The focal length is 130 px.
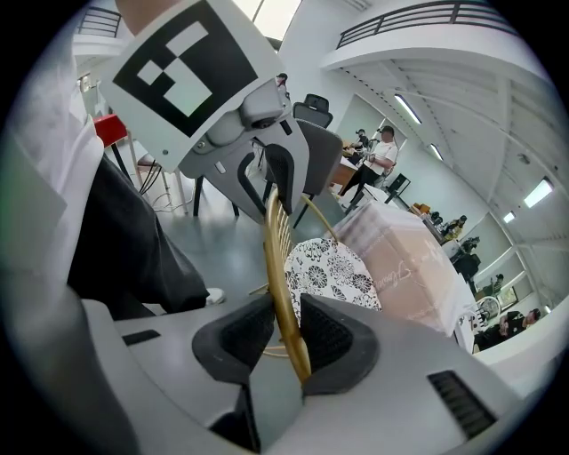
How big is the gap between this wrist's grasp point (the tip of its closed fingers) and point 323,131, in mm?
676

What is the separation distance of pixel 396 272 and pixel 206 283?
36.13 inches

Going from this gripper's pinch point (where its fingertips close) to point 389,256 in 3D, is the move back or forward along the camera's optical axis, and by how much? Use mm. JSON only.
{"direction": "forward", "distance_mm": 321}

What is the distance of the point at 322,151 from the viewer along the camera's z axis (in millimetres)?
618

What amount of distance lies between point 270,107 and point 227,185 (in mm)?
76

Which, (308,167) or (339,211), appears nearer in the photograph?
(308,167)

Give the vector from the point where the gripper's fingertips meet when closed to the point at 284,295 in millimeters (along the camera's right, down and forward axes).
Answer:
(5, 4, -2)

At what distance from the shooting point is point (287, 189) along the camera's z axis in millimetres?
147

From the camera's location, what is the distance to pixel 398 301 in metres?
0.358

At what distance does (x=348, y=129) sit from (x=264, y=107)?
4.925 meters

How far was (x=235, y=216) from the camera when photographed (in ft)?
3.495

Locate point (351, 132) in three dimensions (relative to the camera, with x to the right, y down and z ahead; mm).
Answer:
(2078, -3027, 3508)

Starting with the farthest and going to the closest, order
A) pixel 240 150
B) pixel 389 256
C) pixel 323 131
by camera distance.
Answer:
pixel 323 131, pixel 389 256, pixel 240 150

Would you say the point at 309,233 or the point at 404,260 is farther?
the point at 309,233

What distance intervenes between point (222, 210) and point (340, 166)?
1.816 metres

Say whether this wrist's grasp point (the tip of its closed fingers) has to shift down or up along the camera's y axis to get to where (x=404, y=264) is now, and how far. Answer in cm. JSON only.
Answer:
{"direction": "down", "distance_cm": 7.5}

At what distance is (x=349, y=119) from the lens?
3.202m

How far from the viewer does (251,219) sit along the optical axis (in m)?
1.094

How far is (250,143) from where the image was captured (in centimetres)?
10.1

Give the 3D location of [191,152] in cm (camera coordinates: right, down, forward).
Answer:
(-7.1, -5.6, 8.0)

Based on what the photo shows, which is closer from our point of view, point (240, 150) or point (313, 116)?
point (240, 150)

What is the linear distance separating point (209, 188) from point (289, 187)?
4.351 ft

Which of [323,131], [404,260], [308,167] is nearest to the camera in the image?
[404,260]

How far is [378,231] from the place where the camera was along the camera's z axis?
48.7cm

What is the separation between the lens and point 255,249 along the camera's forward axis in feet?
3.070

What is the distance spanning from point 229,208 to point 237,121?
1.129 meters

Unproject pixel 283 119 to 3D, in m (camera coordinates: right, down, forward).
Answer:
(-0.003, -0.090, 0.094)
